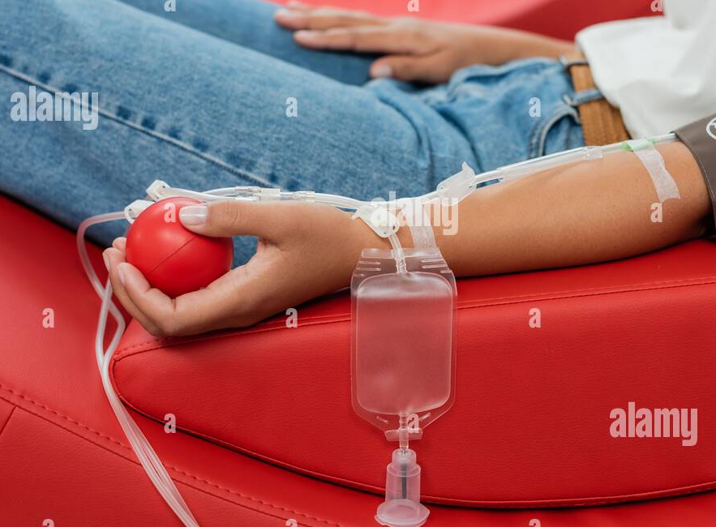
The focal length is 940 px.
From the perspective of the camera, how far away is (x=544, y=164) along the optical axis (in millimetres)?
792

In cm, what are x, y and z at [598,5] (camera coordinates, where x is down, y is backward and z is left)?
(-44, -158, -41)

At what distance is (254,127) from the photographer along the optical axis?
85cm

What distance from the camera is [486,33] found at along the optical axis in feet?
3.76

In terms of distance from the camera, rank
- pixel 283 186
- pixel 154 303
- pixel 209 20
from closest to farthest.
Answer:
pixel 154 303 → pixel 283 186 → pixel 209 20

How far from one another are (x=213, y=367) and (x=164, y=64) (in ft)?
0.97

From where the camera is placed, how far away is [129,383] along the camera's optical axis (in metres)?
0.76

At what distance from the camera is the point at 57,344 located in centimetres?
80

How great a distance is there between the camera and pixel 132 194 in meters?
0.87

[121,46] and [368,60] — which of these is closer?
[121,46]

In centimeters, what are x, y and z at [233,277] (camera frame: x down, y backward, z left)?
(1, -72, 9)

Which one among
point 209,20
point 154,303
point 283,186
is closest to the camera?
point 154,303

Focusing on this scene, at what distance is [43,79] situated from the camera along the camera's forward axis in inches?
33.4

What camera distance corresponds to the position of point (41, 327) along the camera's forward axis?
805mm

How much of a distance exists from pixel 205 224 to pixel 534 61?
486 millimetres

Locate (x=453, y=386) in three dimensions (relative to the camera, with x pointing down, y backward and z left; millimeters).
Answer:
(98, -752, -77)

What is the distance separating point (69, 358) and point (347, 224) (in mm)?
257

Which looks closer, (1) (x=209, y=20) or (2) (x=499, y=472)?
(2) (x=499, y=472)

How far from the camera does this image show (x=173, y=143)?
844 mm

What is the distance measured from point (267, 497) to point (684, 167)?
1.43 feet

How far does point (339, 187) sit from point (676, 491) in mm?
396

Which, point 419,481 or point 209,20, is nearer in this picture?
point 419,481

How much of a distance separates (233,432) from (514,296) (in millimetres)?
253
